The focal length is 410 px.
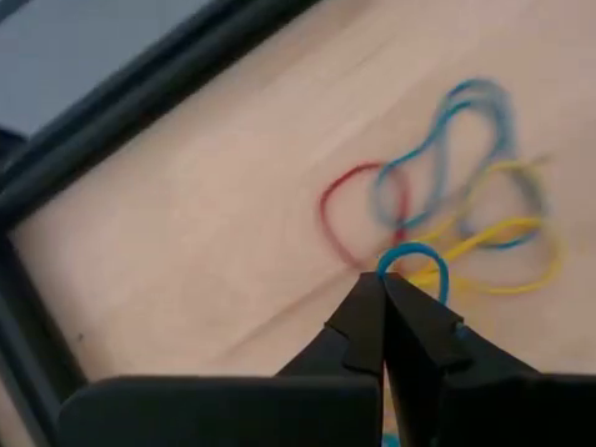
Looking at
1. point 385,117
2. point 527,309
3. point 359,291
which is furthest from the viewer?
point 385,117

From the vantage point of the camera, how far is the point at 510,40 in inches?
6.87

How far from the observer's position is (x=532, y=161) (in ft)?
0.549

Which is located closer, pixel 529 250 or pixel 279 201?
pixel 529 250

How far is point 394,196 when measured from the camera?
0.180m

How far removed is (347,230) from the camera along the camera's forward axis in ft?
0.603

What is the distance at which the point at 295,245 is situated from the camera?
0.620ft

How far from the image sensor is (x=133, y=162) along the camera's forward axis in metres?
0.213

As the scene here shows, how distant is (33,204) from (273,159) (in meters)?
0.126

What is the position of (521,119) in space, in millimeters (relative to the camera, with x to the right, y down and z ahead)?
(99, -46, 170)

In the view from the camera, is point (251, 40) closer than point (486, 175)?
No

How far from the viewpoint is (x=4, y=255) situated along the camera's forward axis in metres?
0.215

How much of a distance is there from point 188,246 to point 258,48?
103mm

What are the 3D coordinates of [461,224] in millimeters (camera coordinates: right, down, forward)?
(72, 0, 172)

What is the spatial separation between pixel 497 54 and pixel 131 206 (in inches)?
7.45

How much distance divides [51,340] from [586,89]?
0.900 ft

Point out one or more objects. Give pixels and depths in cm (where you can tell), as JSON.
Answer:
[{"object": "wooden table", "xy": [189, 236], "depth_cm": 20.2}, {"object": "blue rubber band", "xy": [412, 264]}]

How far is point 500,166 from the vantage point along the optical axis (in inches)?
6.70
